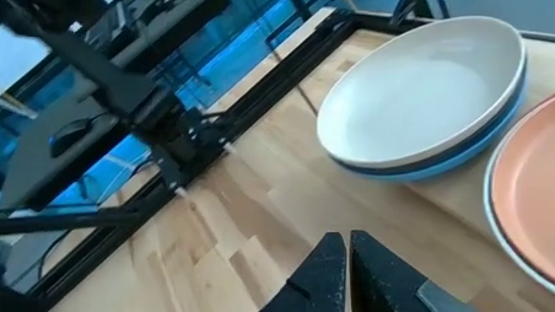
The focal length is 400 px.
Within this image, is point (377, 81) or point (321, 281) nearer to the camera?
point (321, 281)

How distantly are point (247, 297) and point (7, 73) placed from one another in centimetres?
299.4

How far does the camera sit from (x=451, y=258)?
13.03 inches

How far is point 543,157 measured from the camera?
0.899ft

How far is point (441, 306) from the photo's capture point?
61mm

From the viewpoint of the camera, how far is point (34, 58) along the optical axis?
9.107 ft

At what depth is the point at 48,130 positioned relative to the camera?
1183mm

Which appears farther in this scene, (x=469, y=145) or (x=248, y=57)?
(x=248, y=57)

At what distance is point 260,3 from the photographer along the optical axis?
3398 millimetres

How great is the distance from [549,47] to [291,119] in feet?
1.185

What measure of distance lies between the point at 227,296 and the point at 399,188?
229 millimetres

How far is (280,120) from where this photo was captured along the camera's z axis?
651 millimetres

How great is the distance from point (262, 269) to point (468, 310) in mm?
406

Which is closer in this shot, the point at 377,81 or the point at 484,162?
the point at 484,162

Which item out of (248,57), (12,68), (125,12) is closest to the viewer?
(125,12)

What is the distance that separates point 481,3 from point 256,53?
170.9 cm

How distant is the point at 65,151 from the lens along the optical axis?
95.7 cm

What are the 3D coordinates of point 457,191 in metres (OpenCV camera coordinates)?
(0.150, 0.029, 0.320)

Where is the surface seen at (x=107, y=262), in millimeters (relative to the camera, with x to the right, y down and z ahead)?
(-274, 173, 655)

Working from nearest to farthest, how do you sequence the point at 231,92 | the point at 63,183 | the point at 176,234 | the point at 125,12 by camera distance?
the point at 176,234
the point at 231,92
the point at 63,183
the point at 125,12

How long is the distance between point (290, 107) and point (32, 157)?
0.796 meters

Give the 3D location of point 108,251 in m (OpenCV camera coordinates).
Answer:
(-0.276, 0.157, 0.666)

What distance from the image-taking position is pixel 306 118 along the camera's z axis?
0.611 m
